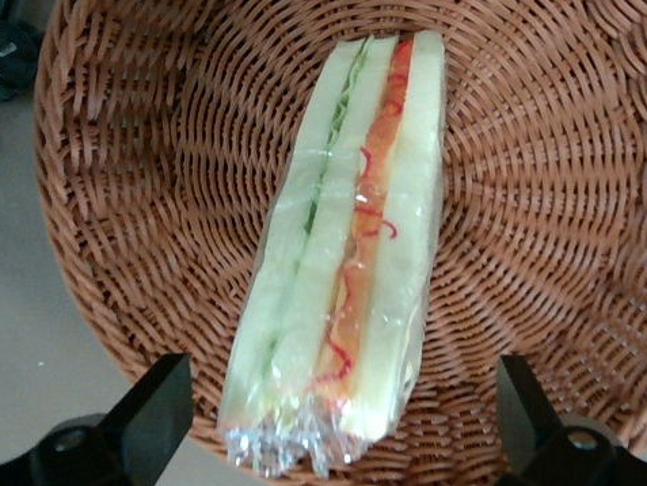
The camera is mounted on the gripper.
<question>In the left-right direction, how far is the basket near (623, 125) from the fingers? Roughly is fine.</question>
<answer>right: 4 inches</answer>
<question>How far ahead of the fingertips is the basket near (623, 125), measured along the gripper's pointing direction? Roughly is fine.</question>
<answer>3 inches</answer>
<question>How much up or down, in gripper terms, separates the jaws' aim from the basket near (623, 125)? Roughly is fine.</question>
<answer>up: 3 inches</answer>
